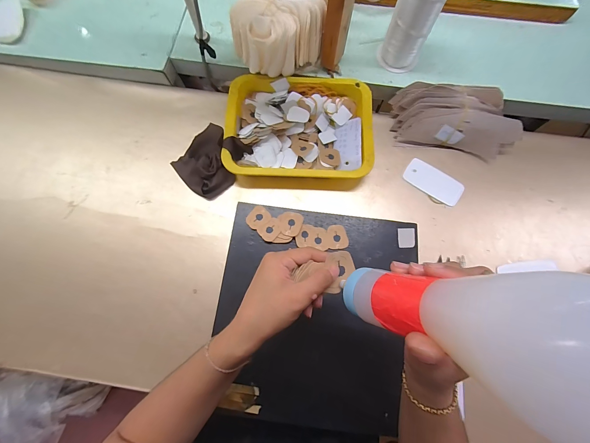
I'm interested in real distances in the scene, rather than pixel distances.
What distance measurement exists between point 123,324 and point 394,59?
2.145ft

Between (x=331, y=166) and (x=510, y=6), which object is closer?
(x=331, y=166)

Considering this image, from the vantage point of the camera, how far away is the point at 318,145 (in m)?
0.467

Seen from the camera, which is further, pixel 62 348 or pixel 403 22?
pixel 403 22

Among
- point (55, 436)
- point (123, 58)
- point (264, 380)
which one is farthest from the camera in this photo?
point (55, 436)

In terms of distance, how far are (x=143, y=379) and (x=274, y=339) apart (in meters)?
0.194

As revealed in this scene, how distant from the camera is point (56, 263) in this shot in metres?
0.439

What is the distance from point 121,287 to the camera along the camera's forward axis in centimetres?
41.9

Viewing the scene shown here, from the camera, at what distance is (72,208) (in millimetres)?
455

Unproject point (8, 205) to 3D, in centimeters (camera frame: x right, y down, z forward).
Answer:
(-49.1, -2.8, 44.8)

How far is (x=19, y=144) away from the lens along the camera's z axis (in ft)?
1.584

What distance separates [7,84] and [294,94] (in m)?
0.551

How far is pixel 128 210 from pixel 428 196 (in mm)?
525

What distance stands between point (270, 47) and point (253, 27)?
0.048 m

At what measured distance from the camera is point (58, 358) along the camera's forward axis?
0.389 m

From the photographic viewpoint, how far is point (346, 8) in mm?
390

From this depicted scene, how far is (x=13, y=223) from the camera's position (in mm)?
441

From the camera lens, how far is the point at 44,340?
40.5 centimetres

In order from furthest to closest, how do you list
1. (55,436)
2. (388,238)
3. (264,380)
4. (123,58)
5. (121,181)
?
(55,436) > (123,58) > (121,181) > (388,238) > (264,380)

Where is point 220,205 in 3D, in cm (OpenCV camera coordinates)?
(-13.1, -2.7, 45.7)

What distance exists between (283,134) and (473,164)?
349 millimetres

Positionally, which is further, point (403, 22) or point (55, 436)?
point (55, 436)

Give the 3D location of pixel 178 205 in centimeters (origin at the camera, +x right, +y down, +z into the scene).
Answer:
(-20.4, -2.9, 45.7)
